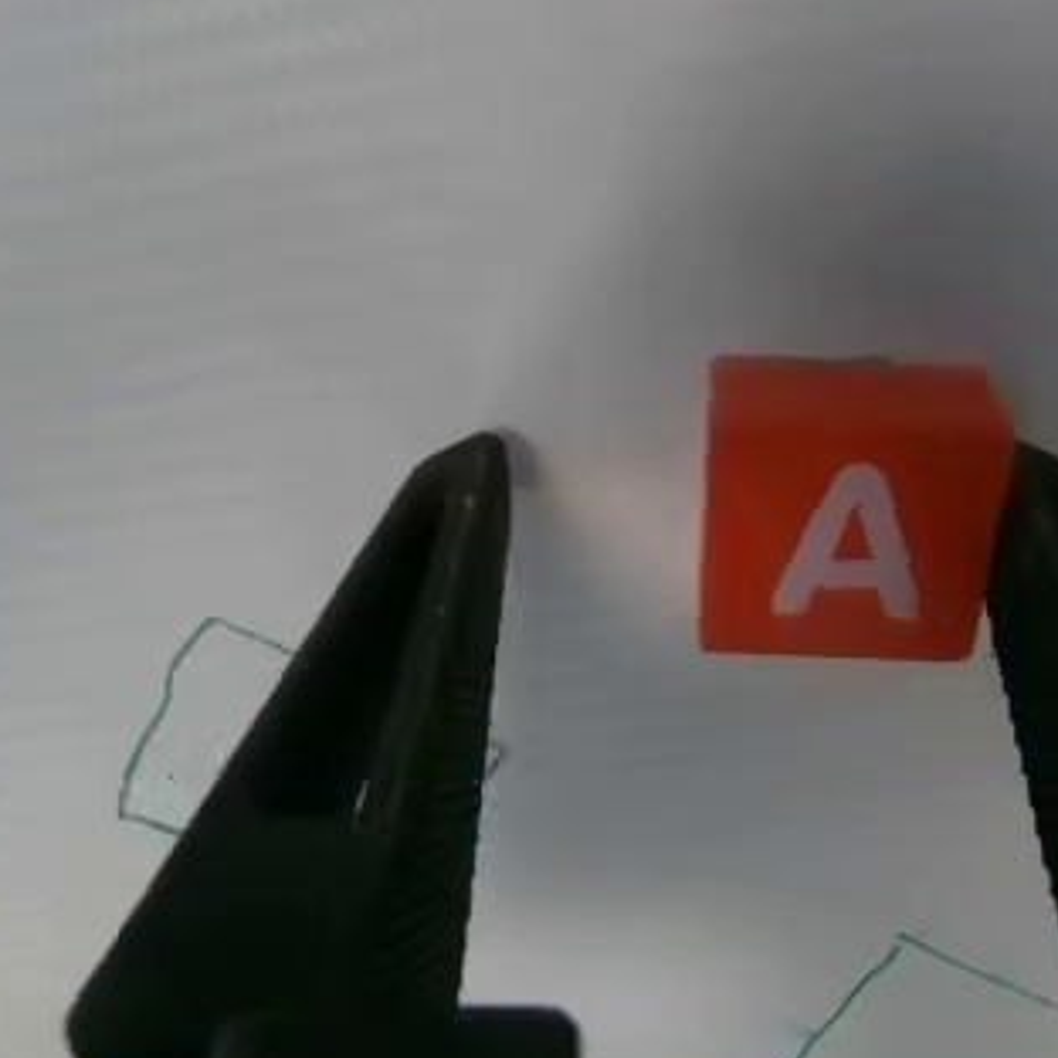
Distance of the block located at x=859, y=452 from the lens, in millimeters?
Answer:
104 mm
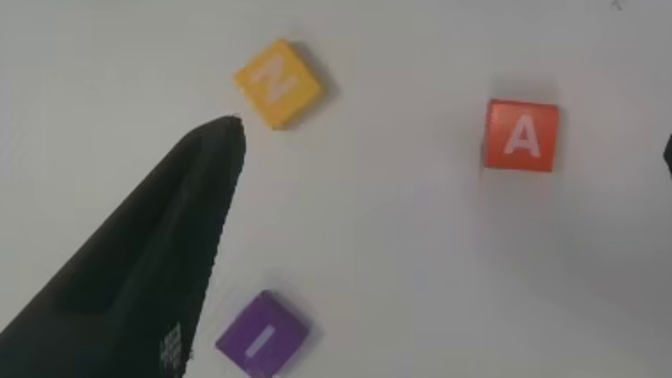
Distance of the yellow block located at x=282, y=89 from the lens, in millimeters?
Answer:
252 mm
